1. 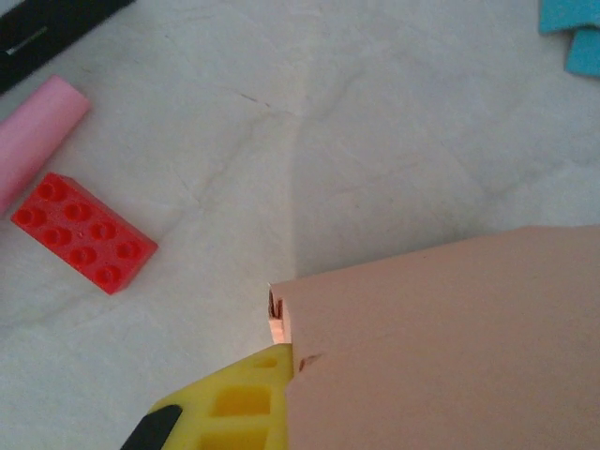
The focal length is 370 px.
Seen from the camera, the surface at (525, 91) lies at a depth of 22.6 cm.
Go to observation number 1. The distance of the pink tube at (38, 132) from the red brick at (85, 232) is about 5.6 cm.
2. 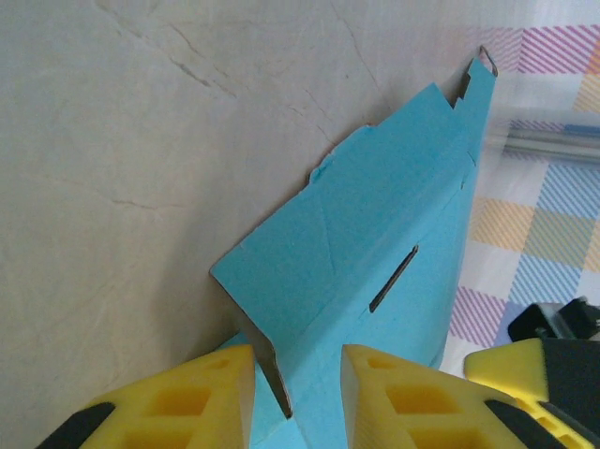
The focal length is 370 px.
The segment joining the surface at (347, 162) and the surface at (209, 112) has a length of 5.8 cm.
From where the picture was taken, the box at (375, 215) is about 12.7 cm away.
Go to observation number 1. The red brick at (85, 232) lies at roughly 18.6 cm from the camera.
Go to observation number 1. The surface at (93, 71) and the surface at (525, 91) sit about 25.7 cm from each other.
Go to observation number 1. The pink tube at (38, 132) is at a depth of 18.3 cm.
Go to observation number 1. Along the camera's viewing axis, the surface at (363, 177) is 21.7 cm out.
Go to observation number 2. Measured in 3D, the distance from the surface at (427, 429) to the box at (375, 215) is 7.9 cm.
